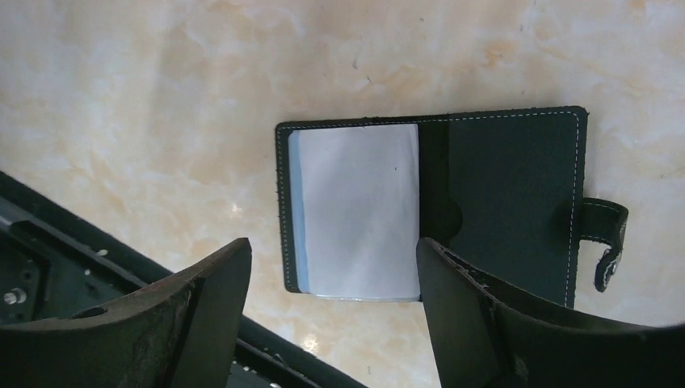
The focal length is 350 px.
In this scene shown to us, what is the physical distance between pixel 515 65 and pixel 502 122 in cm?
3.3

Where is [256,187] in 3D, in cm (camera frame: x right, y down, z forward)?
(-5.4, -0.5, 22.0)

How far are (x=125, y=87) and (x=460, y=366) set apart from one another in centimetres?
25.5

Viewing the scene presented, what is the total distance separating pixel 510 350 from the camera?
6.9 centimetres

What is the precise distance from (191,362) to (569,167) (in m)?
0.165

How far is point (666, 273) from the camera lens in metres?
0.169

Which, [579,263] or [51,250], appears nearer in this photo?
[579,263]

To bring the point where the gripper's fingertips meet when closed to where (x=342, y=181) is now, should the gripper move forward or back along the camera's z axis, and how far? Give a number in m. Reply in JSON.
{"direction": "forward", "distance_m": 0.039}

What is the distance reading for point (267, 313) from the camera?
0.233 meters

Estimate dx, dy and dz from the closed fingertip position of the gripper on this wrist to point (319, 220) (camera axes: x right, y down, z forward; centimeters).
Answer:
(-0.9, -0.7, 4.7)

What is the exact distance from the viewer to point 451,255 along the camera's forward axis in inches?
4.74

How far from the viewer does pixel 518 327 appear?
0.217ft

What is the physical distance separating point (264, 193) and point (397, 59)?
0.363 feet

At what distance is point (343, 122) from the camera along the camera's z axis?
0.194 meters

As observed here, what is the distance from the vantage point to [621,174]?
0.167 metres

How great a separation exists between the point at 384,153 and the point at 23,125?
10.94 inches

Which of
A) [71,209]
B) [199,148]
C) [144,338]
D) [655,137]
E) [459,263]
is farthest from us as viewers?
[71,209]

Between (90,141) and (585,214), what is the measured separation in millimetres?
309

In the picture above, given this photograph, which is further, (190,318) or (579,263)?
(579,263)

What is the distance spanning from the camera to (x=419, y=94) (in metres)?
0.185

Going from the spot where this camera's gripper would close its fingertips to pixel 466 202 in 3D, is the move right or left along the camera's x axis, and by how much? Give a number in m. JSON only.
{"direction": "right", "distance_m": 0.066}

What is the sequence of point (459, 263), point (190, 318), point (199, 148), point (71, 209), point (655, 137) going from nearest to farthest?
point (190, 318)
point (459, 263)
point (655, 137)
point (199, 148)
point (71, 209)

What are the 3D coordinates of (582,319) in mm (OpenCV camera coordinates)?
(47, 24, 67)

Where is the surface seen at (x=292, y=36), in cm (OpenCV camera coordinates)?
(-2.8, -9.0, 19.7)

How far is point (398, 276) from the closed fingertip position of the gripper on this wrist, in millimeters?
61

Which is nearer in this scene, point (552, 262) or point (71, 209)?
point (552, 262)

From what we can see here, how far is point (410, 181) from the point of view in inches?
7.27
